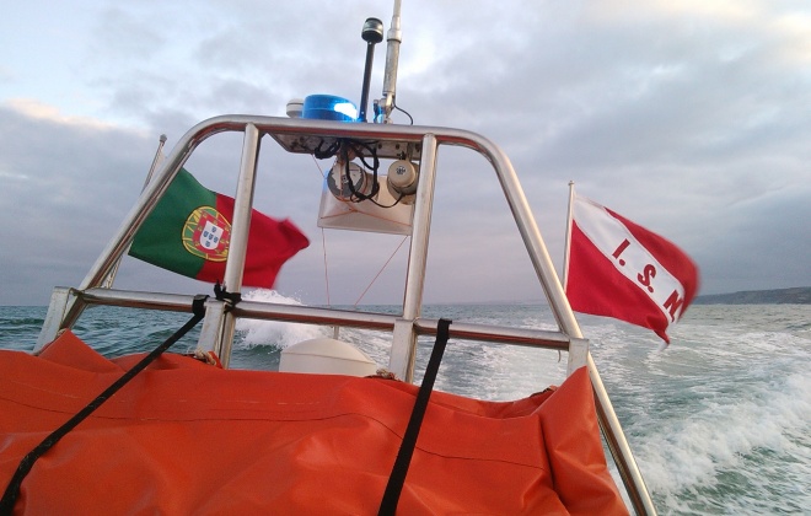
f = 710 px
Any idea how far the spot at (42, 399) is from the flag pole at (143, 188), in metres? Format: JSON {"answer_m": 0.814}
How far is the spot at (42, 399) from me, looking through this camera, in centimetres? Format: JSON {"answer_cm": 143.8}
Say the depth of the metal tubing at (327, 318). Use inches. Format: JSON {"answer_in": 72.5}
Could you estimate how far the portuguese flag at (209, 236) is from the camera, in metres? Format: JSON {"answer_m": 2.762}
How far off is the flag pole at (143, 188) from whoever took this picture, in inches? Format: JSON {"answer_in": 82.1}
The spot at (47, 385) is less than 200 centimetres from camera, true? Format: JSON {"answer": true}
